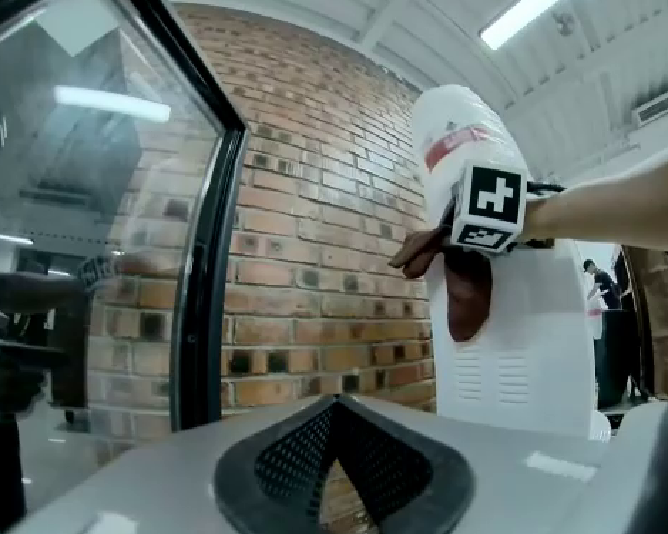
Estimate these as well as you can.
When you look at this picture and think about how far things are from the camera, which would you say is nearer, the surface at x=331, y=321 or the cloth at x=465, y=289? cloth at x=465, y=289
how much farther is the surface at x=309, y=301 compared to the surface at x=288, y=376
In cm, please. Number only. 7
Depth reading at the surface at x=268, y=262? In cm, please. Number only. 45
What's the front-to-back distance from the surface at x=493, y=140 to the surface at x=399, y=331, relative to the camera? In cm, please. Number only. 18
Find the distance between the surface at x=299, y=155 and the camera. In cm, please. Number only. 58
Estimate the real-world distance between the surface at x=399, y=331 and the surface at x=288, y=376. In cm, please. Number only. 32
